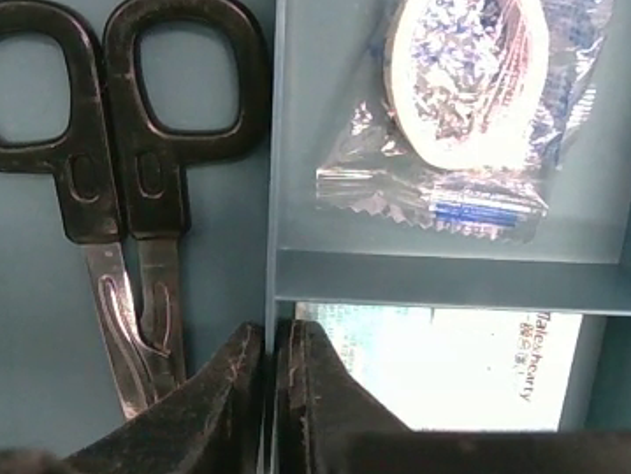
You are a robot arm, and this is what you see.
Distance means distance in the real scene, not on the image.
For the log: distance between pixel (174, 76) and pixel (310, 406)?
72 millimeters
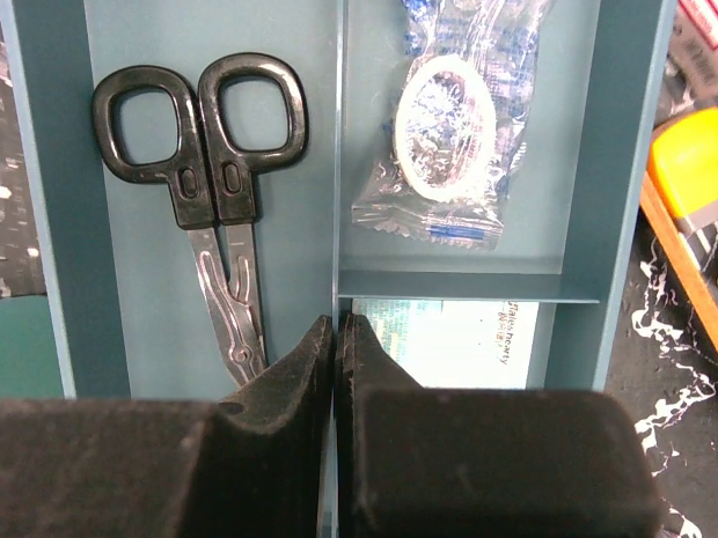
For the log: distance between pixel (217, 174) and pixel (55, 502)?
118 millimeters
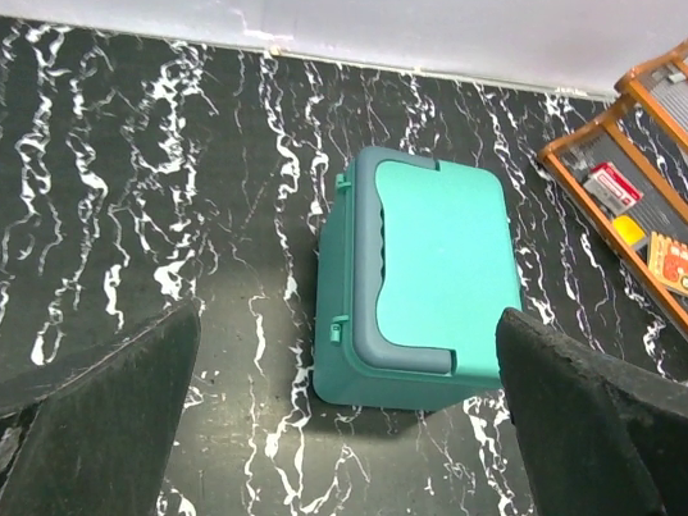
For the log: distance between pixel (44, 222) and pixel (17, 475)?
504 millimeters
